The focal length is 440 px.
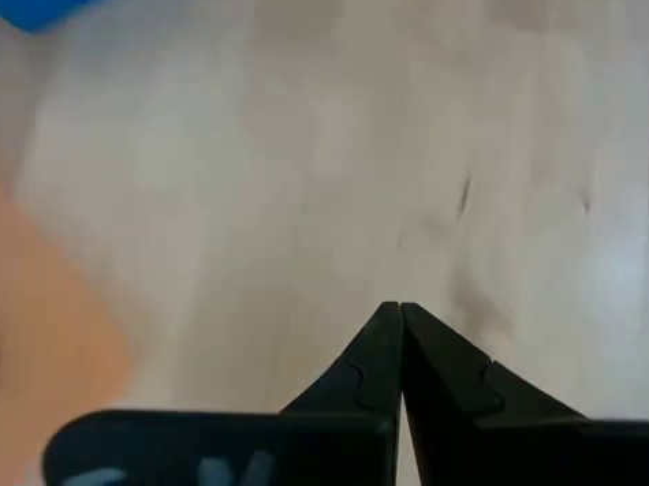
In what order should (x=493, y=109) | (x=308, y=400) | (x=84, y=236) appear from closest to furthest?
(x=308, y=400), (x=84, y=236), (x=493, y=109)

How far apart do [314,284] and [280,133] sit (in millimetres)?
88

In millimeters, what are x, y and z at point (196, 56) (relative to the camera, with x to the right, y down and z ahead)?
(-71, -104, 249)

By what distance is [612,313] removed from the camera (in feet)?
0.908

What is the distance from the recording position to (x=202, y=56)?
25.0cm

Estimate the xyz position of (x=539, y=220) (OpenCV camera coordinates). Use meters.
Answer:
(0.137, -0.014, 0.276)

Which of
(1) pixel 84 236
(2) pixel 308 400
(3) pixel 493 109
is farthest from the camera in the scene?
(3) pixel 493 109

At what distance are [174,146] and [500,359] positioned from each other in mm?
221

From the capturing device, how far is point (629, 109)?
305 mm

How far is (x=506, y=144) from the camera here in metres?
0.280

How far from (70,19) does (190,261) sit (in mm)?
144

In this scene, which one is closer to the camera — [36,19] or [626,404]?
[36,19]

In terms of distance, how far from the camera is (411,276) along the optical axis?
9.98 inches

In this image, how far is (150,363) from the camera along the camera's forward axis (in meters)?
0.220

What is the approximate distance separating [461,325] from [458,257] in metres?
0.040

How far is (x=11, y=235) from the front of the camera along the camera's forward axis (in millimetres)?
217

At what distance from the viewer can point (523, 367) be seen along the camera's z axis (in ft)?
0.847

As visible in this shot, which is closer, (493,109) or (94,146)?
(94,146)

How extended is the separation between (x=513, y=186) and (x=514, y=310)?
0.078 metres

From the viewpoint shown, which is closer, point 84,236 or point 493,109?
point 84,236

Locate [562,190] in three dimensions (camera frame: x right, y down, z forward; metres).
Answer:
(0.157, -0.035, 0.283)

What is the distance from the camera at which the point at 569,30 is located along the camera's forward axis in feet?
1.002

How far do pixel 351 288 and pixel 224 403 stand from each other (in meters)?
0.088
